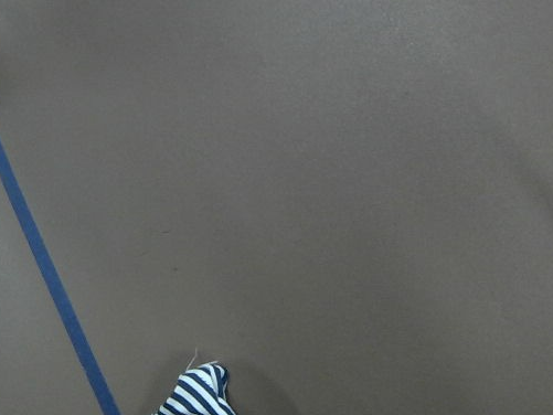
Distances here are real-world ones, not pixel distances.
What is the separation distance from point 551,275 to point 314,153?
12.1 centimetres

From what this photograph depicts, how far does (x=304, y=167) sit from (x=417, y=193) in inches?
2.27

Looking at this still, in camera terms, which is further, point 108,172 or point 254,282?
point 108,172

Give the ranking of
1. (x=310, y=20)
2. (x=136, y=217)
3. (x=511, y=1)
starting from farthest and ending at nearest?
(x=136, y=217)
(x=310, y=20)
(x=511, y=1)

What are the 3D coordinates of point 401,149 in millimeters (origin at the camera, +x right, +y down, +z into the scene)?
(61, -29, 253)

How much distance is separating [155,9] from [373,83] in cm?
13.5

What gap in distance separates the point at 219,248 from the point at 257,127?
6.9 centimetres

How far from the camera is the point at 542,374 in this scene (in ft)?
0.77

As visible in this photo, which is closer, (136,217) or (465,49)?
(465,49)

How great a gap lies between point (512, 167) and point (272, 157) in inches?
4.53

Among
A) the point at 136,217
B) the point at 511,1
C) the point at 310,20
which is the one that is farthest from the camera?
the point at 136,217

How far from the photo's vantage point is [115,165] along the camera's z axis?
0.29 metres

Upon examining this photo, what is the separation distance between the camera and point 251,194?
272mm

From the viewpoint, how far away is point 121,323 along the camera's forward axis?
0.29 metres

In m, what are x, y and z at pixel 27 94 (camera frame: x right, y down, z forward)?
(-0.157, -0.071, 0.311)

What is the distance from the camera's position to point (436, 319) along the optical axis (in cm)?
24.6

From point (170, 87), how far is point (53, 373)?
0.18m

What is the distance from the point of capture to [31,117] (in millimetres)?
309

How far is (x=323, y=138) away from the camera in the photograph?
26.3 cm

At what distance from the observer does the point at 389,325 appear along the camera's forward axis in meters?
0.25

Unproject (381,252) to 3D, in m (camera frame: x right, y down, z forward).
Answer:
(0.051, 0.022, 0.254)

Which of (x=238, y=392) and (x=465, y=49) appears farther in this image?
(x=238, y=392)

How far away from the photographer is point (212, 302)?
0.28m
